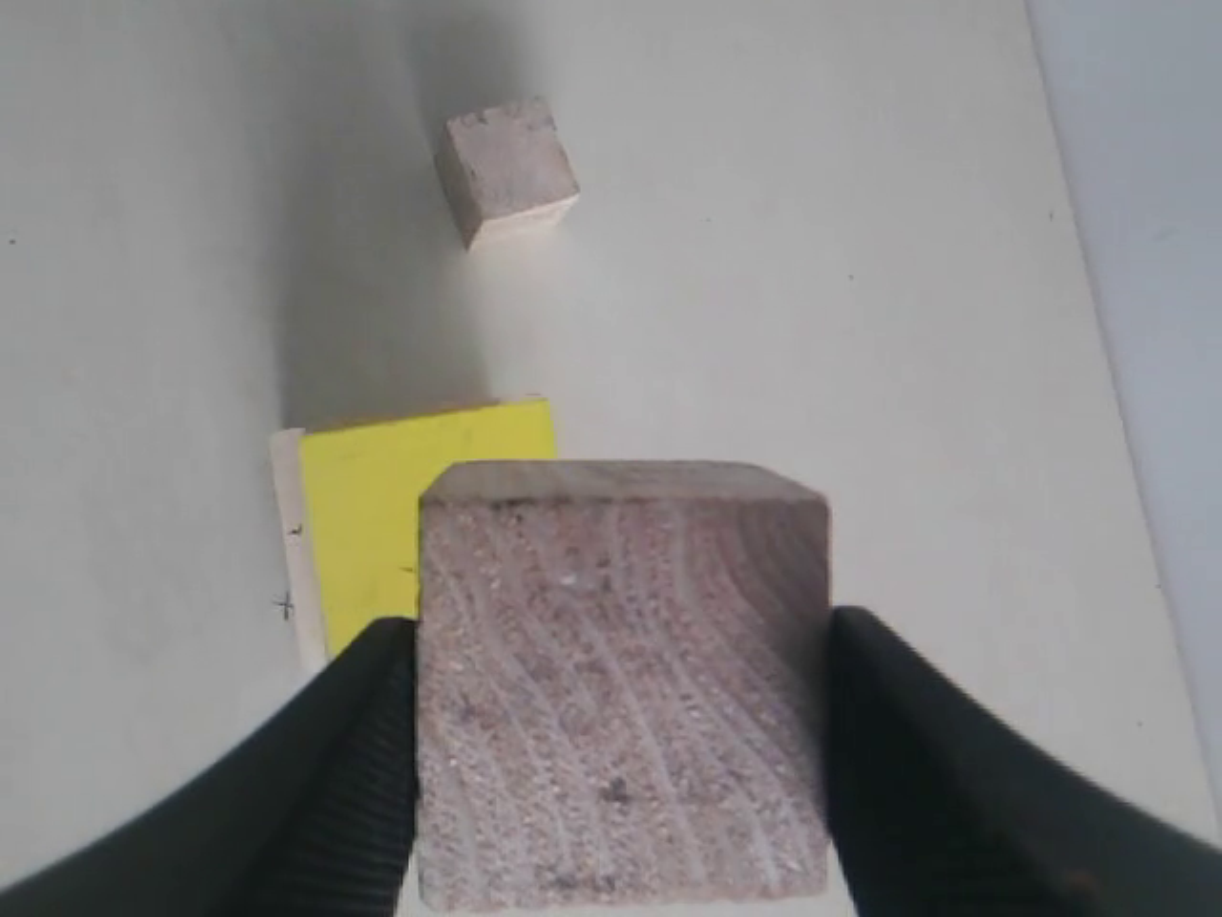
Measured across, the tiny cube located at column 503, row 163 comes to 4.9 cm.
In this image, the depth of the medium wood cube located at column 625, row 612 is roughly 10.4 cm.
